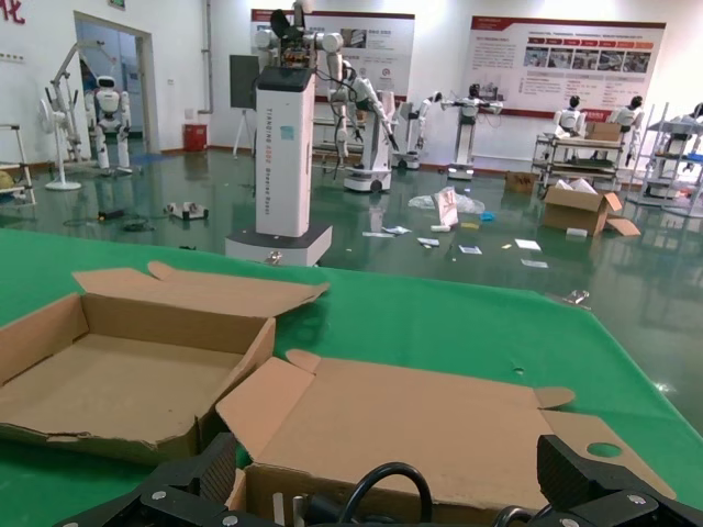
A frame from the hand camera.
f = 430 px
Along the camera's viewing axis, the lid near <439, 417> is 0.398 m out.
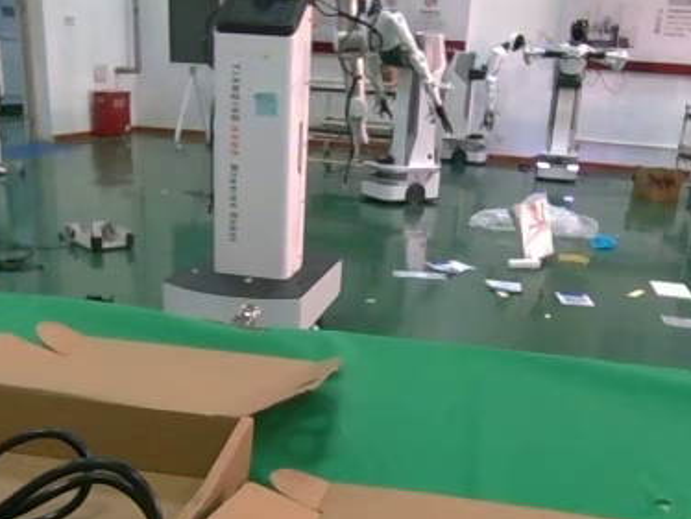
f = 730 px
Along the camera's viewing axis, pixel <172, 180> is 6.062 m out.
